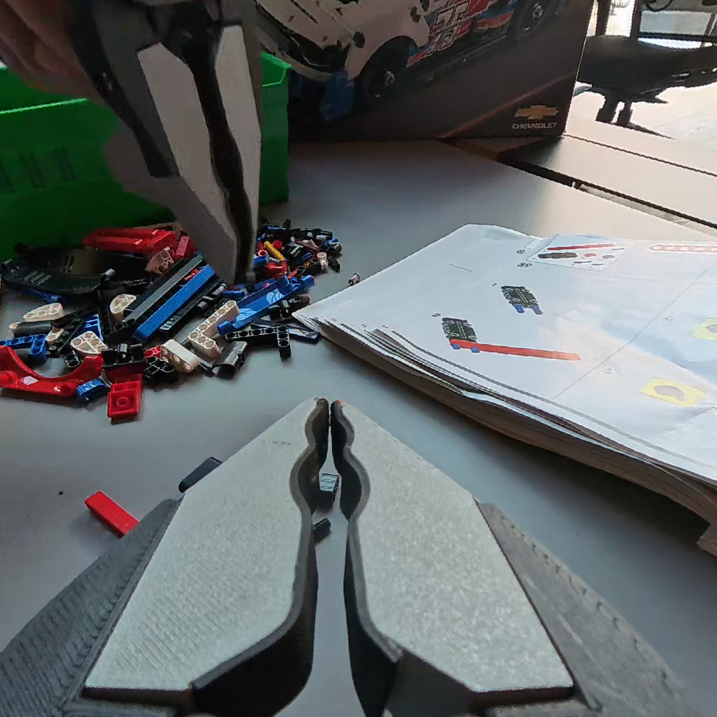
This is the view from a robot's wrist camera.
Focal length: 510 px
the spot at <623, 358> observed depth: 26.3 centimetres
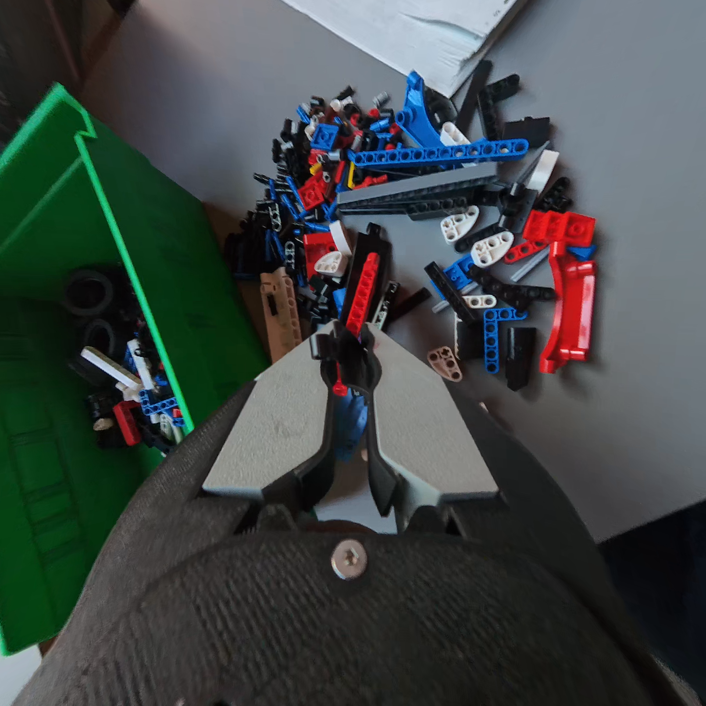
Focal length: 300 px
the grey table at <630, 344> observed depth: 16.4 centimetres
